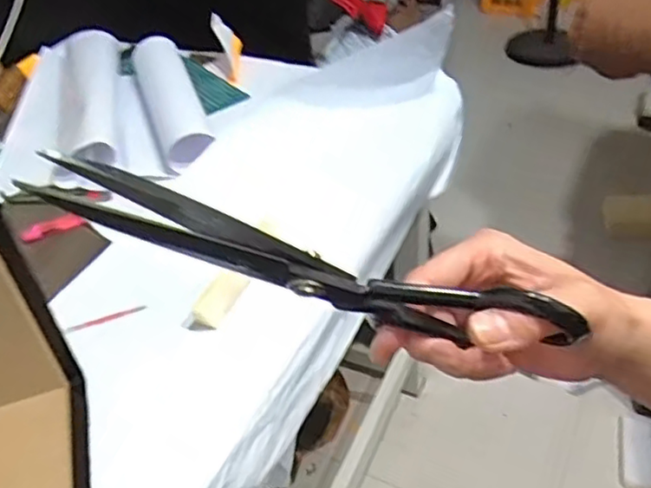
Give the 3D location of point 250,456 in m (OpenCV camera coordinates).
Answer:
(-0.066, 0.189, 0.571)

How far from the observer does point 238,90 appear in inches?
39.97

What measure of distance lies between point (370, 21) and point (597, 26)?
0.949 metres

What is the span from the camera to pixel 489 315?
27.0 cm

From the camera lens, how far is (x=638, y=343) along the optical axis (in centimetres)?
32.5

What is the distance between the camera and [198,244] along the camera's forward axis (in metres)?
0.248

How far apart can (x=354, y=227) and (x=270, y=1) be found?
817mm

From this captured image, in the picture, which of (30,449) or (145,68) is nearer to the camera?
(30,449)

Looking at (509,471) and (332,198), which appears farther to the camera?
(509,471)

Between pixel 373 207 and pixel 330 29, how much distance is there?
0.913 meters

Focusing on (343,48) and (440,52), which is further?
(343,48)

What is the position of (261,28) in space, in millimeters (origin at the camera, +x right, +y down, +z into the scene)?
(-153, -517, 1510)

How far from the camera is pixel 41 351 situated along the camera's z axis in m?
0.555

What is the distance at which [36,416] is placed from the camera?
55.2 centimetres

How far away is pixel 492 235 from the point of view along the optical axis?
1.070 feet

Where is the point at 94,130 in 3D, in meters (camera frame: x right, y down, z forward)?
(-0.330, -0.163, 0.906)

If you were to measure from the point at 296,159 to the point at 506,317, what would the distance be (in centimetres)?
62.3

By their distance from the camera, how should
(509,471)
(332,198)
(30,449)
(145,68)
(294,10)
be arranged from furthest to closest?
(294,10) → (509,471) → (145,68) → (332,198) → (30,449)

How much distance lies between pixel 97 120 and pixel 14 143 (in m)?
0.123

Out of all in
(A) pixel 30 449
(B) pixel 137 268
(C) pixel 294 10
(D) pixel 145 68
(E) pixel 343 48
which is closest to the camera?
(A) pixel 30 449

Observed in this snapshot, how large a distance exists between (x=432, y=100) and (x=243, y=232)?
75.2cm

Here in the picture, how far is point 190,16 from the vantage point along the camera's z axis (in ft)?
4.552

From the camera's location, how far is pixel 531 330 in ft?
0.886
